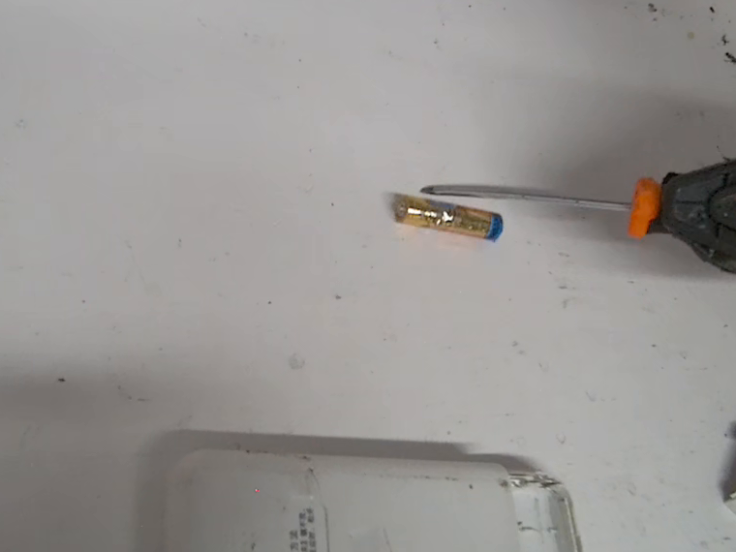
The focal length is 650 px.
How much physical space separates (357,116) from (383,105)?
15mm

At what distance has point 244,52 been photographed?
0.857 feet

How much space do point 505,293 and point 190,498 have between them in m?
0.148

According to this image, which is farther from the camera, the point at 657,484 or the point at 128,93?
the point at 657,484

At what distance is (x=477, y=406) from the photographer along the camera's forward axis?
23.5 cm

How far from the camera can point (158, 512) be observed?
0.561ft

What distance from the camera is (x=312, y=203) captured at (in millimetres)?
242

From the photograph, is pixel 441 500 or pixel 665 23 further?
pixel 665 23

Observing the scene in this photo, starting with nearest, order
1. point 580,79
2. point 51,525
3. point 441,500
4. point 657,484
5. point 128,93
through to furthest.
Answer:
point 51,525 < point 441,500 < point 128,93 < point 657,484 < point 580,79

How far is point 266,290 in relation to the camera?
218mm

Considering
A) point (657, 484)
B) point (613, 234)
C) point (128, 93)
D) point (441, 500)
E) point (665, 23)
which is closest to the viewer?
point (441, 500)

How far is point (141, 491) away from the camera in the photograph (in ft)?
0.562

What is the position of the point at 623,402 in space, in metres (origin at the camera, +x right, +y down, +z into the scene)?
(0.095, 0.046, 0.265)

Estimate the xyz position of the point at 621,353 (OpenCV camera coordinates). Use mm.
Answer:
(97, 30, 277)

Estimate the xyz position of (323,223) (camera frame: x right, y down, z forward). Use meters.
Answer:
(-0.018, -0.017, 0.240)

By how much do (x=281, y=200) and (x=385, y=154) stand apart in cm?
5.3

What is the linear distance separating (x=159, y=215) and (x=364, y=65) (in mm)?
118

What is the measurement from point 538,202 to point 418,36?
0.088 meters

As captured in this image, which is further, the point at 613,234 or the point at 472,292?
the point at 613,234

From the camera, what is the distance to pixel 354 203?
25.1cm

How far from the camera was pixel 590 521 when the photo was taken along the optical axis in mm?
234

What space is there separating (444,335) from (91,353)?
12.3 centimetres

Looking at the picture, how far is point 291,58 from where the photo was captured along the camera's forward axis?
270 millimetres
